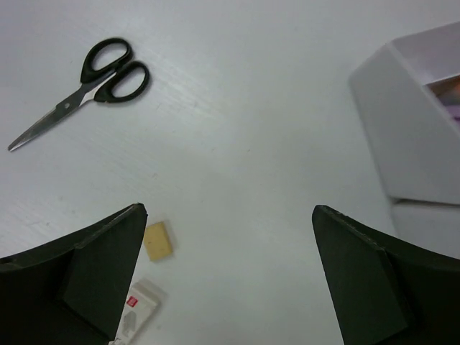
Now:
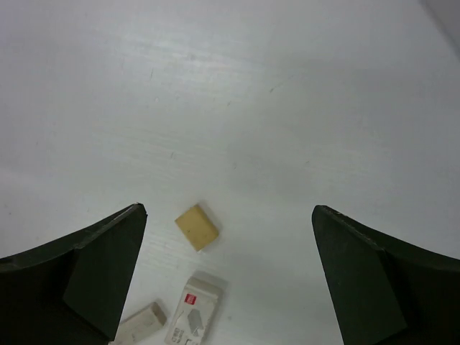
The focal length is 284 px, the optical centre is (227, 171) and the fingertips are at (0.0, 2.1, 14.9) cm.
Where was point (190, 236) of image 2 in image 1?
[149, 247]
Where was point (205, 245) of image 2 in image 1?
[159, 258]
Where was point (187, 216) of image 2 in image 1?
[152, 229]
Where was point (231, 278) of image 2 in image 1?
[172, 290]
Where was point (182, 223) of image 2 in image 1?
[147, 235]
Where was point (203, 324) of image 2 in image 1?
[136, 326]
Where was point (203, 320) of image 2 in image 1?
[137, 323]
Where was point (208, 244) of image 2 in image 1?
[162, 257]
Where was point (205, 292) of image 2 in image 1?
[146, 298]
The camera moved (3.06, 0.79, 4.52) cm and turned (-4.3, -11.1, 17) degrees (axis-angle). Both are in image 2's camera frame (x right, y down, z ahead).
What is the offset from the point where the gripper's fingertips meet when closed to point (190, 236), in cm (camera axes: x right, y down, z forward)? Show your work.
In image 1: (149, 247)
Lens distortion: small
Without the rotation = (149, 247) rotated by (4.3, 11.1, -17) degrees = (227, 234)
Parallax in x = 227 − 190 = 37 px
Pixels from centre = 227 − 227 = 0 px
Depth = (focal length × move right − pixels from centre × move ahead) / parallax = (284 × 3.06 − 0 × 4.52) / 37 = (869.04 − 0) / 37 = 869.04 / 37 = 23.5 cm
Right of the camera = (x − centre x) × depth / focal length = (190 − 227) × 23.5 / 284 = -3.1 cm
Down from the camera = (y − centre y) × depth / focal length = (236 − 171) × 23.5 / 284 = 5.4 cm
Offset = (right, down, depth) − fingertips = (-3.1, 5.4, 23.5) − (0.0, 2.1, 14.9) = (-3.1, 3.3, 8.6) cm
Would the fingertips close on that exact spot? no
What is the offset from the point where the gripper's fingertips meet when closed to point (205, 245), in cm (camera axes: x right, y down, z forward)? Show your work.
In image 1: (159, 258)
Lens distortion: small
Without the rotation = (159, 258) rotated by (4.3, 11.1, -17) degrees = (239, 241)
Parallax in x = 239 − 205 = 34 px
Pixels from centre = 239 − 227 = 12 px
Depth = (focal length × move right − pixels from centre × move ahead) / parallax = (284 × 3.06 − 12 × 4.52) / 34 = (869.04 − 54.24) / 34 = 814.8 / 34 = 24.0 cm
Right of the camera = (x − centre x) × depth / focal length = (205 − 227) × 24.0 / 284 = -1.9 cm
Down from the camera = (y − centre y) × depth / focal length = (245 − 171) × 24.0 / 284 = 6.3 cm
Offset = (right, down, depth) − fingertips = (-1.9, 6.3, 24.0) − (0.0, 2.1, 14.9) = (-1.9, 4.2, 9.1) cm
Would the fingertips close on that exact spot? no
